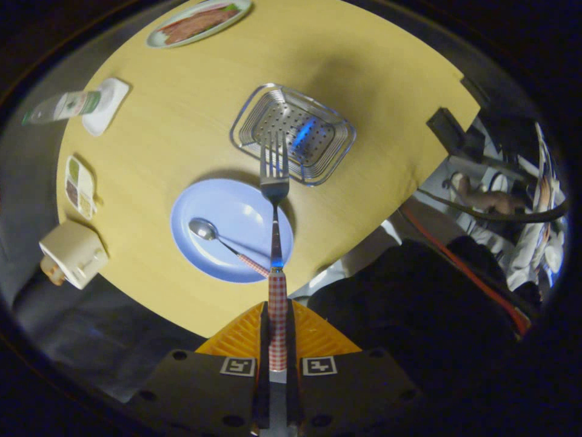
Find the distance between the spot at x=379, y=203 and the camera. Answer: about 283 mm
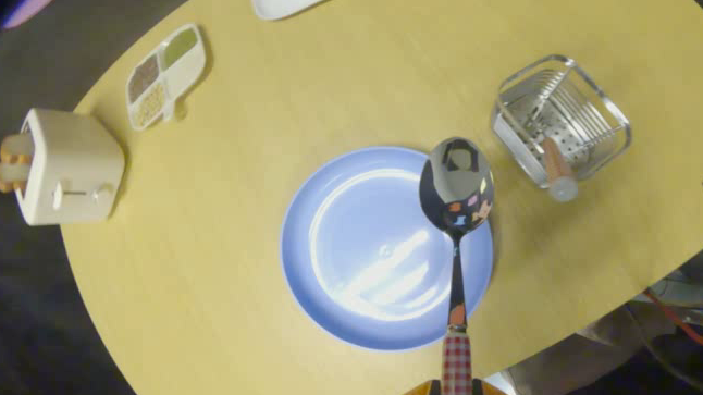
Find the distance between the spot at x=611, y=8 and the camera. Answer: about 304 mm
